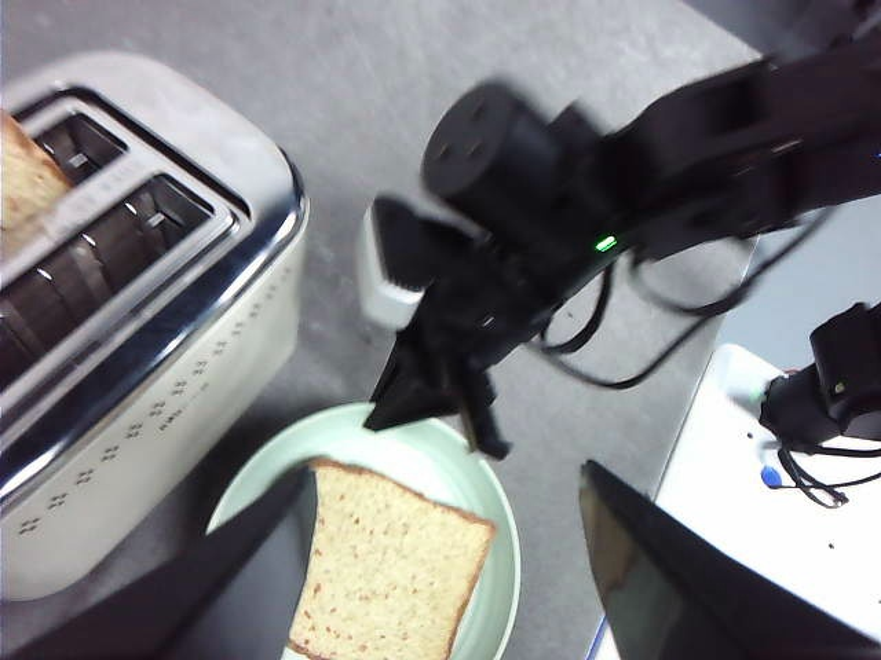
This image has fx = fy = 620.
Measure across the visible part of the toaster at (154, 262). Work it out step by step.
Physical size ≈ 25.3 cm
Endpoints: (154, 62), (154, 506)
Size in pixels = 506 − 62 = 444 px
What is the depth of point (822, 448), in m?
0.536
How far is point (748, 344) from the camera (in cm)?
60.1
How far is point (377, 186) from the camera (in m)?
0.570
